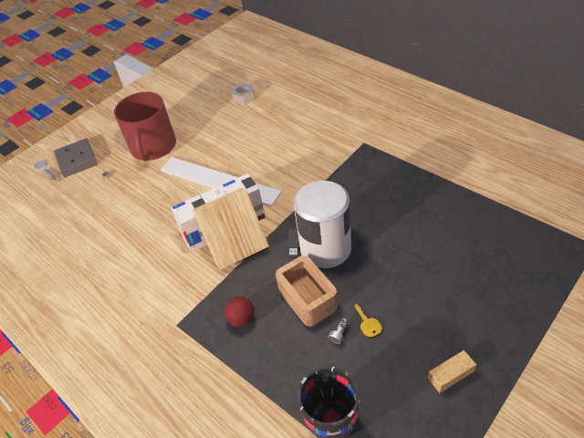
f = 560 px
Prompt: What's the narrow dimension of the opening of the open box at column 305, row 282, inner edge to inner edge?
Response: Approx. 3.5 cm

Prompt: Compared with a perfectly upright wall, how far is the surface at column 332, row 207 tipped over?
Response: Approx. 90°

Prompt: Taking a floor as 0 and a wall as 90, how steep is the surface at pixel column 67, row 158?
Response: Approx. 1°

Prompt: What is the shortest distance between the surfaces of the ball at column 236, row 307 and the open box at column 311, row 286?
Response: Approx. 4.4 cm

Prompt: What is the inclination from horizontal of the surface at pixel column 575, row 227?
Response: Approx. 0°

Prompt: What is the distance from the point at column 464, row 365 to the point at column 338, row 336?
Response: Approx. 15.5 cm

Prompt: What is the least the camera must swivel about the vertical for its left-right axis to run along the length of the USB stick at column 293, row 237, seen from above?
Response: Approx. 88°

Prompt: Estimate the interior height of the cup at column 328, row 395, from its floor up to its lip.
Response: Approx. 7.1 cm

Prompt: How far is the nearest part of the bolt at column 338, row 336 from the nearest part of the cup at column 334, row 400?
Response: Approx. 7.0 cm

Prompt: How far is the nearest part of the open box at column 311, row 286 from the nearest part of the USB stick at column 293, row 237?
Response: Approx. 2.8 cm

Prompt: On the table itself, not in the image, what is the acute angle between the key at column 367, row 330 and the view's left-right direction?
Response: Approx. 65°

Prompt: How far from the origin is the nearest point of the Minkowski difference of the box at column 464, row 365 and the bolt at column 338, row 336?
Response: Approx. 11.2 cm

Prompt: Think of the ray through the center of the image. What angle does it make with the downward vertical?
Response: Approx. 41°

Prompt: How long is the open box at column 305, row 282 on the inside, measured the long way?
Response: Approx. 6.2 cm

